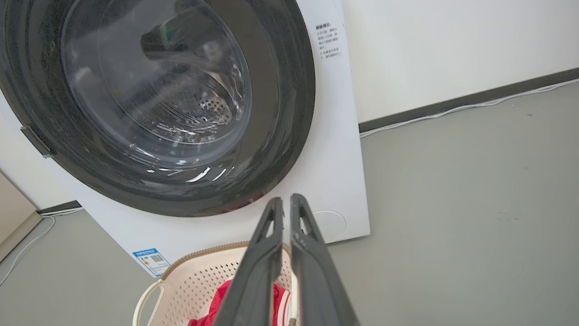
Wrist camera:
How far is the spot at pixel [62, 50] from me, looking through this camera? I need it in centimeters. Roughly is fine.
37 cm
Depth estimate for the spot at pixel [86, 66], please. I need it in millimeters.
395 mm
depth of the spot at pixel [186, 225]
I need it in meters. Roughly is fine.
0.55 m
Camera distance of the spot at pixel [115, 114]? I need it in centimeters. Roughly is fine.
45 cm
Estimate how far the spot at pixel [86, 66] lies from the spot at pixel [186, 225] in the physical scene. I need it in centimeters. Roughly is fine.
35 cm
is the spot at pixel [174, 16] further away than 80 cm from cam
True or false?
false
